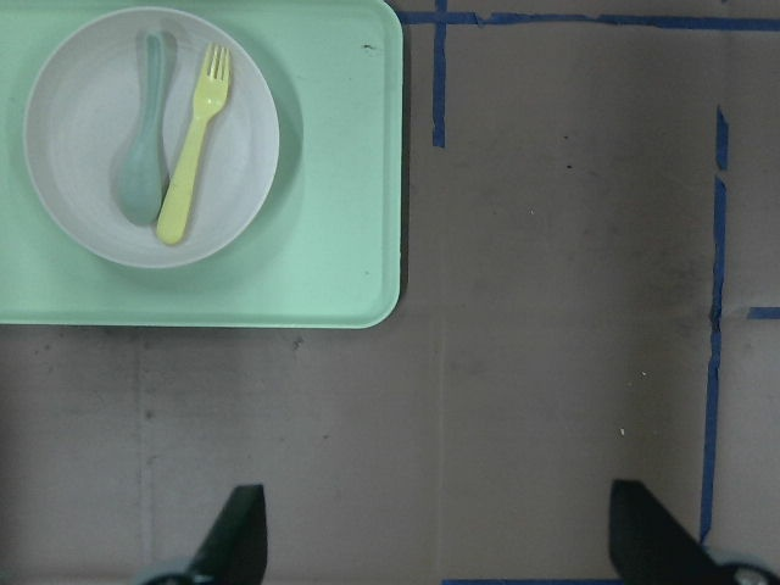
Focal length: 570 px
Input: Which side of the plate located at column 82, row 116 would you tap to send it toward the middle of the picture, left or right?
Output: left
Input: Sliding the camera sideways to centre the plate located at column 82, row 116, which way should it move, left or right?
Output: left
